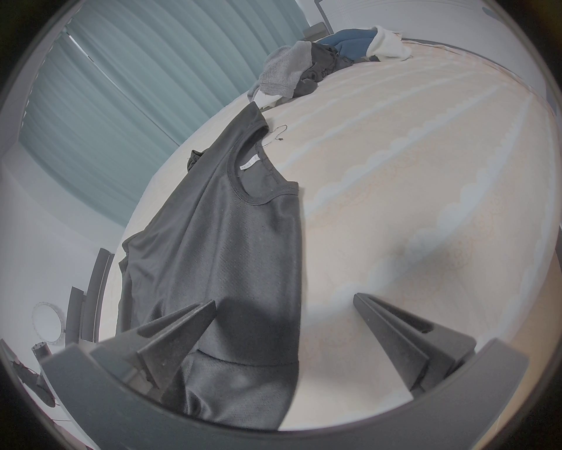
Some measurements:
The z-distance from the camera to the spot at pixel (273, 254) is 0.11 metres.
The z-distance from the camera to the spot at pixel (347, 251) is 0.09 metres.
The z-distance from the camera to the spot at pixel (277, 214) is 0.13 metres.
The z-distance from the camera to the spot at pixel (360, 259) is 0.09 metres.
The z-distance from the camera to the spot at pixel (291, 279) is 0.10 metres.
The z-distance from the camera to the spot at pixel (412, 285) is 0.06 metres.
